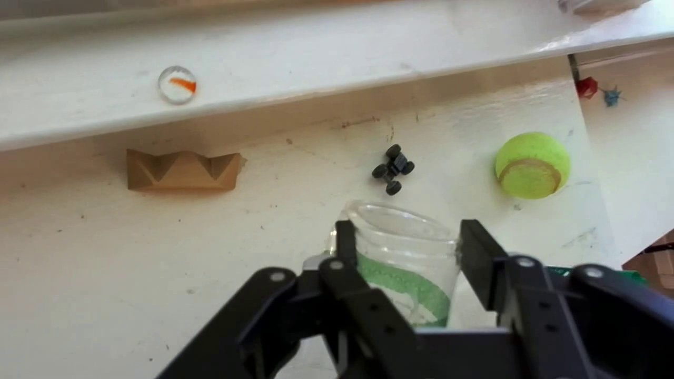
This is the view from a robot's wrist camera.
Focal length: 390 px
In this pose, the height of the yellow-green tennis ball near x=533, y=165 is 6.2 cm.
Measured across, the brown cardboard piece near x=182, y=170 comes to 2.4 cm.
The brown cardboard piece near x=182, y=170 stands 2.1 cm high.
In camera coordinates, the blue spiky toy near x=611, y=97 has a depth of 88.8 cm.
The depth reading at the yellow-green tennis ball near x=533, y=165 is 33.7 cm.
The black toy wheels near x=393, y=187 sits 31.1 cm from the camera.
